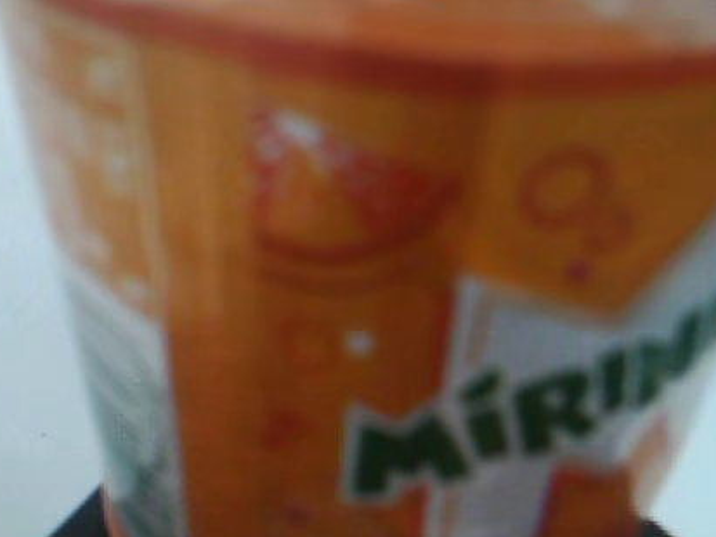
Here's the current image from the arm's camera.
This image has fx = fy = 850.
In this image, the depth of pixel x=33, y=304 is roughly 25 centimeters.
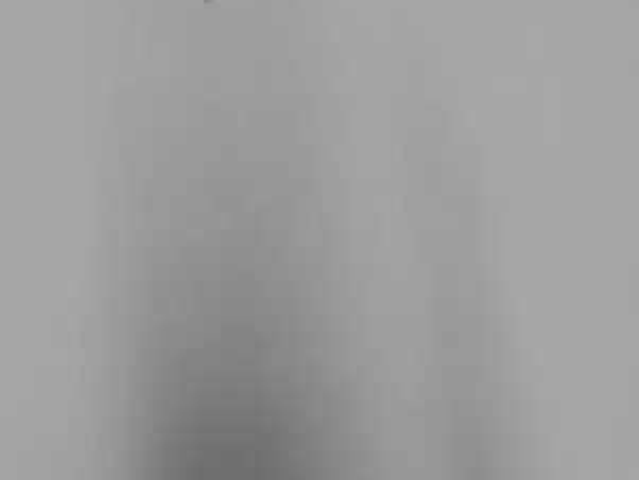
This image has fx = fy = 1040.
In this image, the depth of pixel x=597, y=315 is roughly 37 centimeters.
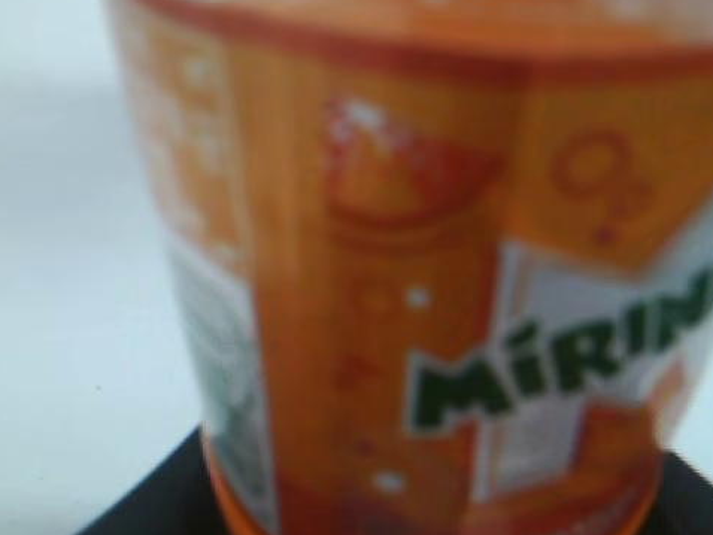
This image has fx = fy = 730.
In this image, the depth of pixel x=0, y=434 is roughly 21 centimeters.
